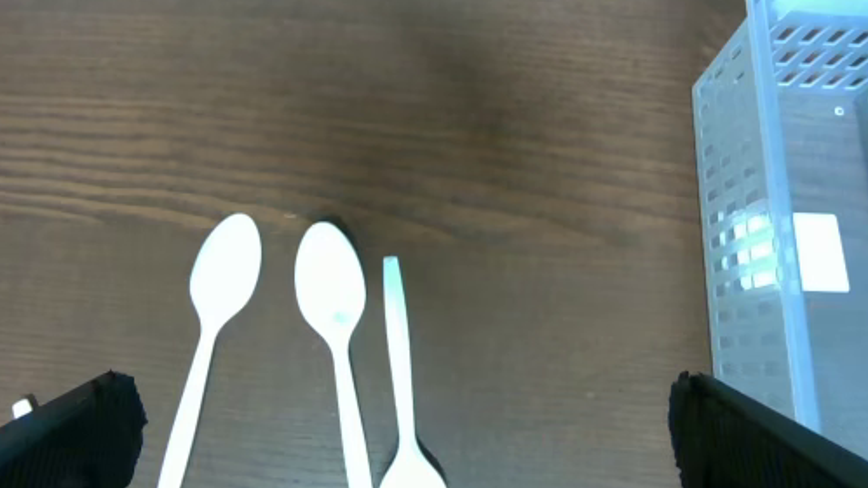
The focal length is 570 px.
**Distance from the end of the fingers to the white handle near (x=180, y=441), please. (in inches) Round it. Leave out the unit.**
10

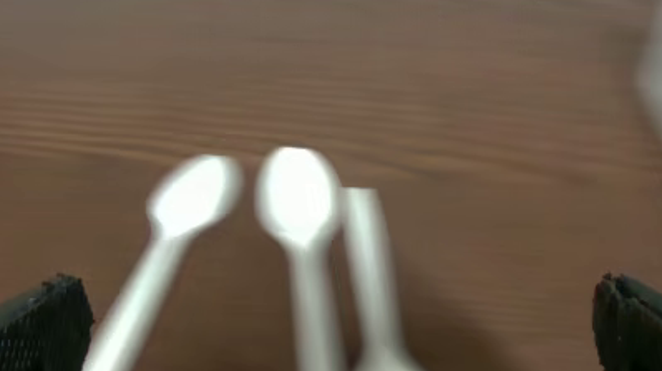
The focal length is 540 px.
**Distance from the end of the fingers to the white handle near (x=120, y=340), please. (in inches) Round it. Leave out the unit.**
8

